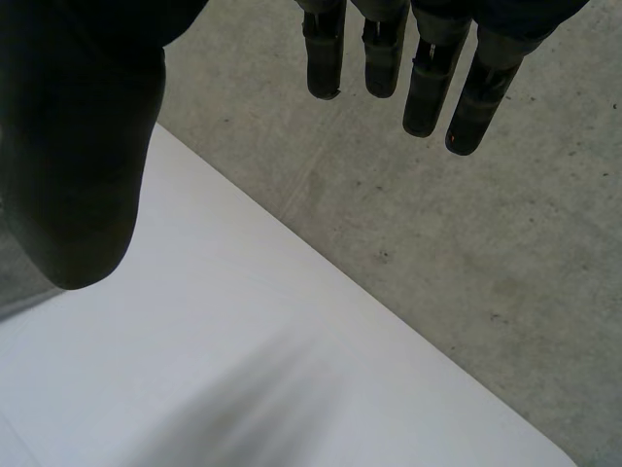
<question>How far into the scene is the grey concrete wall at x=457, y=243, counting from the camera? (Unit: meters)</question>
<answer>0.626 metres.</answer>
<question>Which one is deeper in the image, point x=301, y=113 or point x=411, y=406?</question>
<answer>Point x=301, y=113.</answer>
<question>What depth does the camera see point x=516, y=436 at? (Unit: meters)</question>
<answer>0.561 metres.</answer>
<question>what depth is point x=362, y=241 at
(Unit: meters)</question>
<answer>0.695 metres.</answer>
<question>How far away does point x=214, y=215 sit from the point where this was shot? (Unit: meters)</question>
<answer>0.640 metres.</answer>
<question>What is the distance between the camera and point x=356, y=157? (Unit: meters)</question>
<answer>0.680 metres.</answer>
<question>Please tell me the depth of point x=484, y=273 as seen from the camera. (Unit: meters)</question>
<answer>0.614 metres.</answer>
